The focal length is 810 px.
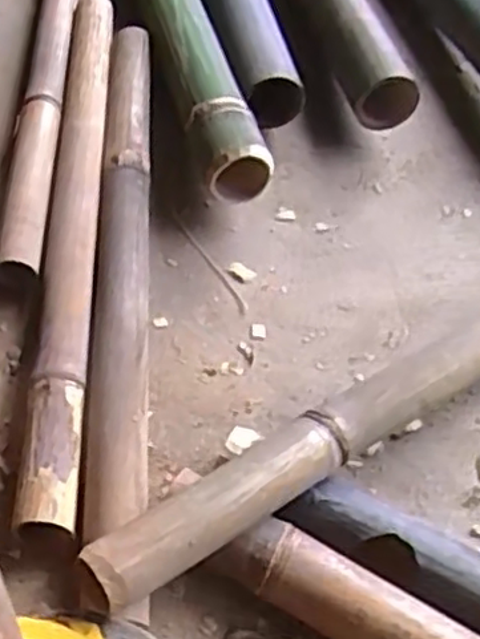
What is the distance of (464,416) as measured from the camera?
2.356 ft

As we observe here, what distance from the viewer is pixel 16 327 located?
2.296ft

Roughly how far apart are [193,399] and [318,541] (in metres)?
0.170

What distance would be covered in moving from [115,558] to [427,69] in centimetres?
73.3

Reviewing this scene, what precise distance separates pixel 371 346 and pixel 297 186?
199 mm

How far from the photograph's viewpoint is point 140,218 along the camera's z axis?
2.471ft

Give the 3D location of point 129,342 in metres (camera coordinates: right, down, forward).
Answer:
(-0.092, 0.019, 0.660)

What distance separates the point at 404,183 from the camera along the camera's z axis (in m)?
0.879

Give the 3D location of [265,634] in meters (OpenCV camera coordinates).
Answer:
(0.016, 0.226, 0.583)

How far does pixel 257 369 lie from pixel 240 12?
0.541 meters

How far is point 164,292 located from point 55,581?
288 millimetres

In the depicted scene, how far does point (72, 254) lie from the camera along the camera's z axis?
0.716m

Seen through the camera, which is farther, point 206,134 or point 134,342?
point 206,134

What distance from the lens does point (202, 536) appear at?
1.692 ft

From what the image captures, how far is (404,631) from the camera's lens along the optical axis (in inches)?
21.79

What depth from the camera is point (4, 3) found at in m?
1.043

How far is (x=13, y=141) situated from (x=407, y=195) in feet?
1.348

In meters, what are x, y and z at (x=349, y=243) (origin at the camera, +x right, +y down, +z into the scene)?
(0.103, -0.074, 0.823)

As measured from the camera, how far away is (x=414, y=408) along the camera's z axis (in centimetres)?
63.8
